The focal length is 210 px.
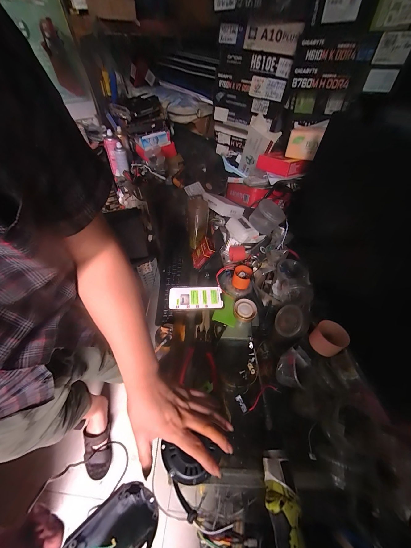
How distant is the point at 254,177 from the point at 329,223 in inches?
11.30

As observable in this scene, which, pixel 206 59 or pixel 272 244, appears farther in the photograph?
pixel 206 59

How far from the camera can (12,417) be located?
17.09 inches

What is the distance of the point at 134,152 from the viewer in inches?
40.52

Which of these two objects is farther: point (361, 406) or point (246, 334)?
point (246, 334)

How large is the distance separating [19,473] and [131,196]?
129.5 cm

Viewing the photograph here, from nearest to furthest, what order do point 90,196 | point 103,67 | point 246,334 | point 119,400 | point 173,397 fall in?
point 90,196, point 173,397, point 246,334, point 103,67, point 119,400

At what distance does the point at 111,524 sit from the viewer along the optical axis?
0.964 ft

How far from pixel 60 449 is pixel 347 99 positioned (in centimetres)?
172.7

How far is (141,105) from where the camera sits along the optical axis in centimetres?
83.2

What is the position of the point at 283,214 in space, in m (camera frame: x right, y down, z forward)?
(0.231, -0.178, 0.620)

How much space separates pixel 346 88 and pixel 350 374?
71.6cm

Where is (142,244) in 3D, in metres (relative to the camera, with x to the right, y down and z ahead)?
(-0.357, -0.168, 1.174)

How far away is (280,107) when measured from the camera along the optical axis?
68.4 cm

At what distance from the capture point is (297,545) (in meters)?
0.31

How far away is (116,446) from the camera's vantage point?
1056 mm

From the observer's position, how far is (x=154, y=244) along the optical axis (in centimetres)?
128.4

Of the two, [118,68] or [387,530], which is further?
[118,68]

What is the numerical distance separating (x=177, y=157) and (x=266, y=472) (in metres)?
1.16

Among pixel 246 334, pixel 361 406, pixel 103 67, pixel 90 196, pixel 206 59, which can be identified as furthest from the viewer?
pixel 103 67

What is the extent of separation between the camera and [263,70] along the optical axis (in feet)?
2.15

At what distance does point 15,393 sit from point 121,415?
3.048ft

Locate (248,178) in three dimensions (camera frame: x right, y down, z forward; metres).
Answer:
(0.152, -0.336, 0.732)
